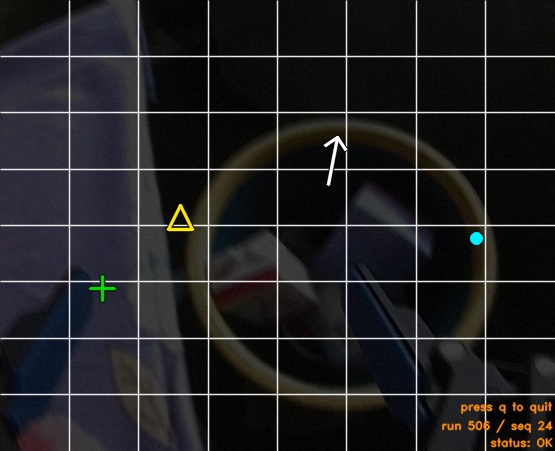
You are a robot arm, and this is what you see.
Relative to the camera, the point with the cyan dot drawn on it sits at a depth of 26 centimetres.
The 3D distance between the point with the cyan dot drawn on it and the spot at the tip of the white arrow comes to 15 centimetres.
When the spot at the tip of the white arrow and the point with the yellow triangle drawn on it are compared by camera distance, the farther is the point with the yellow triangle drawn on it.
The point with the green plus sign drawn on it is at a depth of 20 centimetres.
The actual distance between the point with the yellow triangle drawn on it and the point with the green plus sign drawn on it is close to 85 centimetres.
